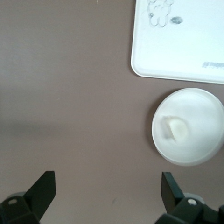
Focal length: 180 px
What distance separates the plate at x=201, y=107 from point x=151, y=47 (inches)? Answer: Approximately 7.9 inches
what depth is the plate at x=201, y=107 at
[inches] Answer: Approximately 18.2 inches
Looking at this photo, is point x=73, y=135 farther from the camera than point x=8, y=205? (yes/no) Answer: Yes
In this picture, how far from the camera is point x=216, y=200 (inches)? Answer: Approximately 20.2 inches
